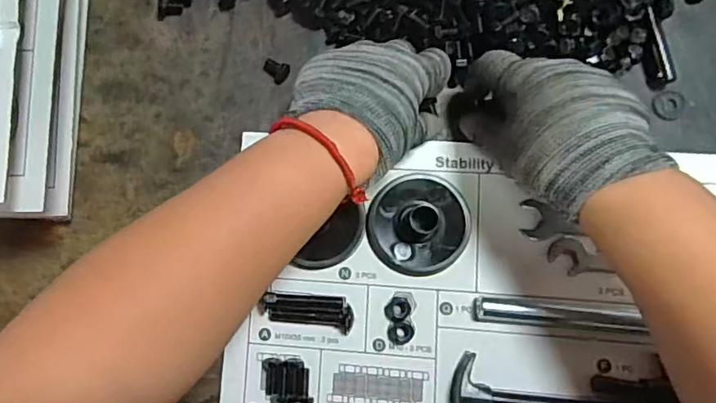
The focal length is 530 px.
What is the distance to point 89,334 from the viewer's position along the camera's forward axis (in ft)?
0.745

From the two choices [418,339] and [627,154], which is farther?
[418,339]

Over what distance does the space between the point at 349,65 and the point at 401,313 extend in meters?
0.177

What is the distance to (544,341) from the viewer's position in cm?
39.3

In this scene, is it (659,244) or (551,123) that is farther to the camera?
(551,123)

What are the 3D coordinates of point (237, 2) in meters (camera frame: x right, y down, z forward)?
(-0.100, -0.162, 0.423)

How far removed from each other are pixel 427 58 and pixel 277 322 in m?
0.211

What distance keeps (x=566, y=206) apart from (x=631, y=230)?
0.034 meters

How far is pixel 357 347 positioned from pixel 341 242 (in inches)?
3.05

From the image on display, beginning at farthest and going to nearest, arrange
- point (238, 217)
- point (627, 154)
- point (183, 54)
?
1. point (183, 54)
2. point (627, 154)
3. point (238, 217)

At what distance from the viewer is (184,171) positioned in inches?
15.75

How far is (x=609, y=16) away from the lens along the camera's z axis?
0.415 metres

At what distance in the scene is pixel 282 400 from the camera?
0.369 meters

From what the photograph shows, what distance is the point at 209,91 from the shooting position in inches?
16.25

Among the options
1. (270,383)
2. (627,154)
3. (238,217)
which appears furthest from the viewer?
(270,383)

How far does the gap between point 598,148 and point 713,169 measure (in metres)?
0.159

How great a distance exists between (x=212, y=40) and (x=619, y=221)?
312 mm

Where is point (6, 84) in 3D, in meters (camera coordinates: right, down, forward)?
(-0.217, -0.073, 0.294)

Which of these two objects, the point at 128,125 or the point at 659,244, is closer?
the point at 659,244

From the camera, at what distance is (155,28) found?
16.41 inches

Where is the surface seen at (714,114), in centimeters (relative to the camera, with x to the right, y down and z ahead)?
(25.0, -6.2, 43.5)

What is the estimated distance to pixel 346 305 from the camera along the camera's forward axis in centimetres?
38.6

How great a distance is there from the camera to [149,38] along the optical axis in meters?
0.416
